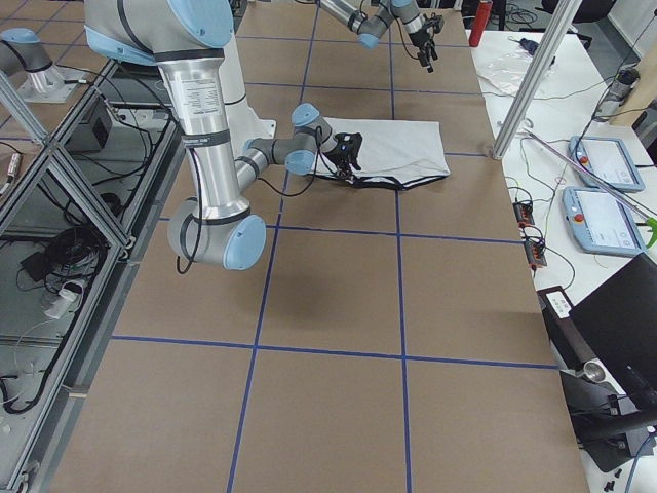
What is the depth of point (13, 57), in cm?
153.4
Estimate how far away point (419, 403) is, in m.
0.942
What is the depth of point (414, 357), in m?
1.004
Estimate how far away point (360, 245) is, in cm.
121.4
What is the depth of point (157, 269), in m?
1.157
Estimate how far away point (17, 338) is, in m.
1.779
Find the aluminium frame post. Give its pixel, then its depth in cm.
(567, 16), 101.2 cm
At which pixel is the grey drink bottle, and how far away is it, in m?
(627, 78), 1.582 m
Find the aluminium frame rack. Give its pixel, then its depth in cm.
(84, 200), 179.5 cm
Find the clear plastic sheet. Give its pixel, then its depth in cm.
(507, 68), 197.2 cm
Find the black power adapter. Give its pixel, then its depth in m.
(37, 266), 1.979 m
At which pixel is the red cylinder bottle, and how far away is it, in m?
(481, 15), 1.990 m
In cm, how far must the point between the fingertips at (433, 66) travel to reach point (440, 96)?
13.9
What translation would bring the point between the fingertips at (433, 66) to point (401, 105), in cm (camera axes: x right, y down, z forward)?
-12.2, 14.2, 5.8
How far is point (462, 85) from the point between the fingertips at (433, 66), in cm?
22.1
